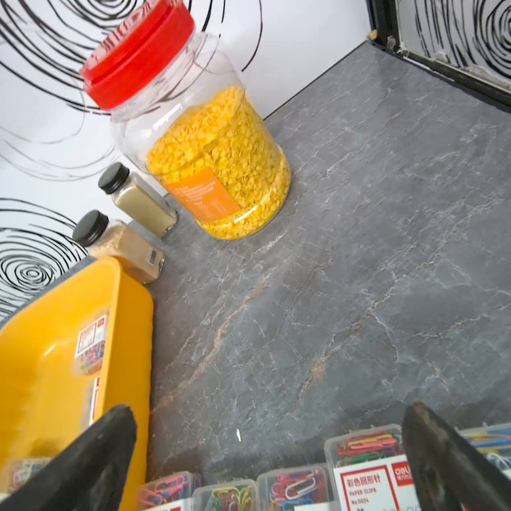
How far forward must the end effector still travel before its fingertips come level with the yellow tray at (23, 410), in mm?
Around 185 mm forward.

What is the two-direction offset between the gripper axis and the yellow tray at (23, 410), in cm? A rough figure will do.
Shift 32 cm to the left and 25 cm down.

